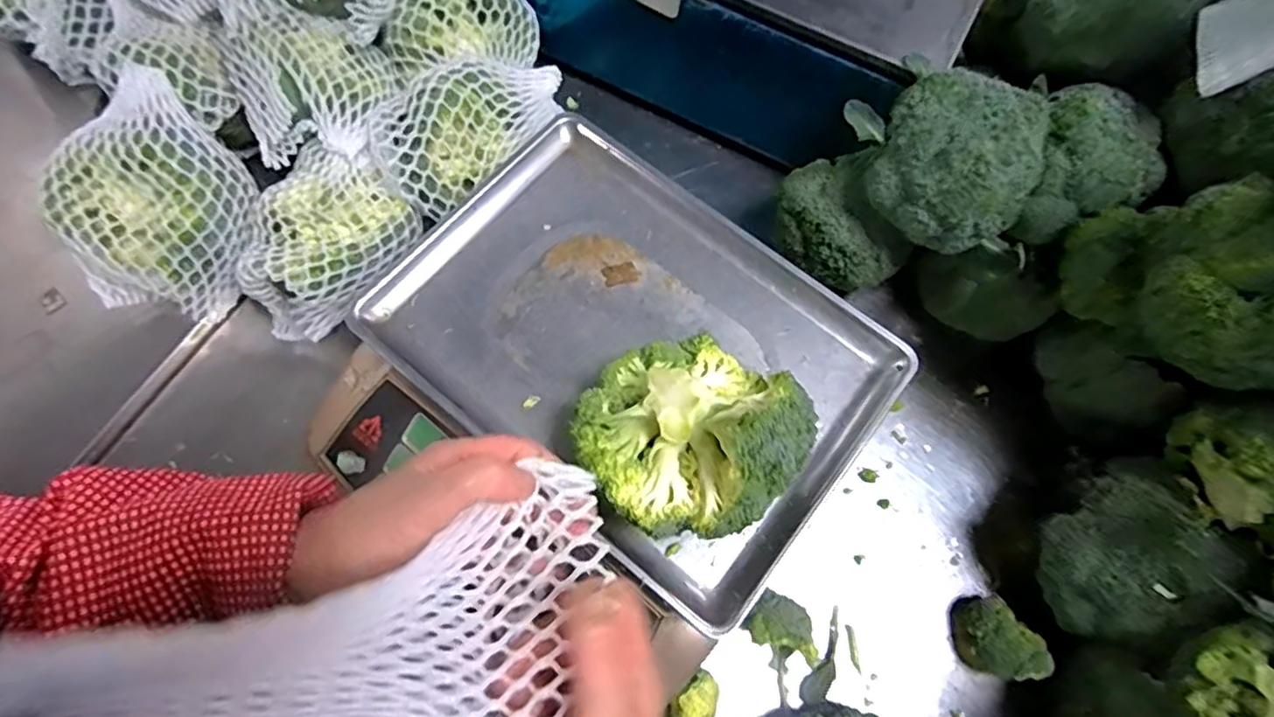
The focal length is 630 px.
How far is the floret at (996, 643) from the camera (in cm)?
48.3
